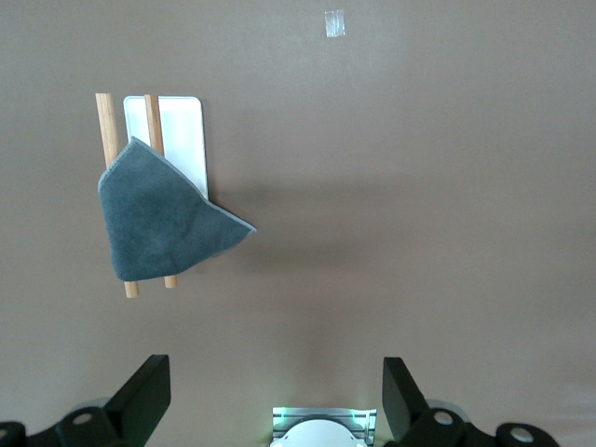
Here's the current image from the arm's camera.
camera proximity the point at <519, 333> vs the point at <148, 250>:
The point at <148, 250>.
the point at <35, 85> range from camera:
49.8 cm.
depth reading for the point at <548, 35>:
47.5 cm.
